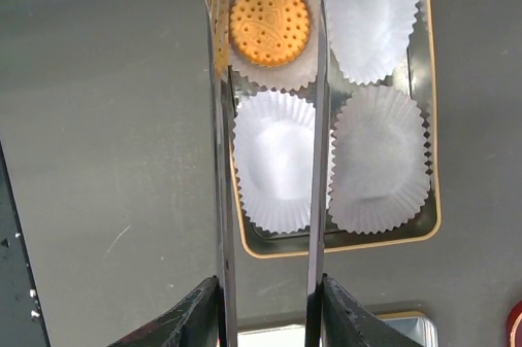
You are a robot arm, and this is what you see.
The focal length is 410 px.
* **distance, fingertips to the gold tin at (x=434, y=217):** 12.8 centimeters.
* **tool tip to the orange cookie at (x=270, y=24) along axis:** 16.9 centimeters.
